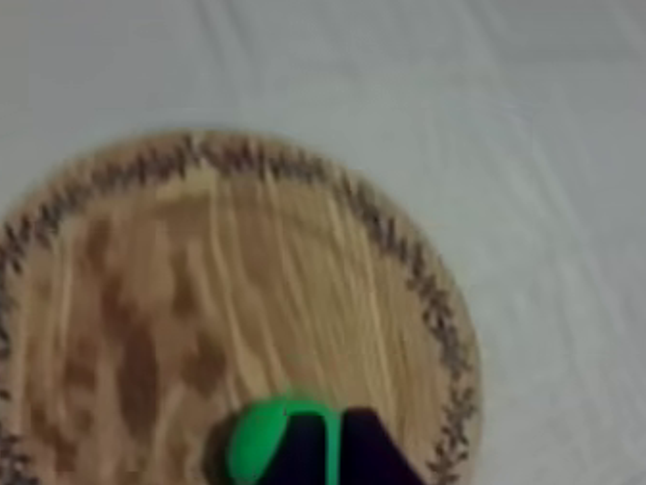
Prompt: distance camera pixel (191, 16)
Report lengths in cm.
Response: 55.6 cm.

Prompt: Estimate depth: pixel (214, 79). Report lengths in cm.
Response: 53.4 cm.

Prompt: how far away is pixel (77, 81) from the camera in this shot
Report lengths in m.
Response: 0.504 m.

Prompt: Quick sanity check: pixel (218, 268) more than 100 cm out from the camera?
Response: No.

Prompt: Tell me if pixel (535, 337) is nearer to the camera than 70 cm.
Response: Yes.

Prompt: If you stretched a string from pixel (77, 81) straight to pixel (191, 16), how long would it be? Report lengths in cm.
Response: 10.8 cm.

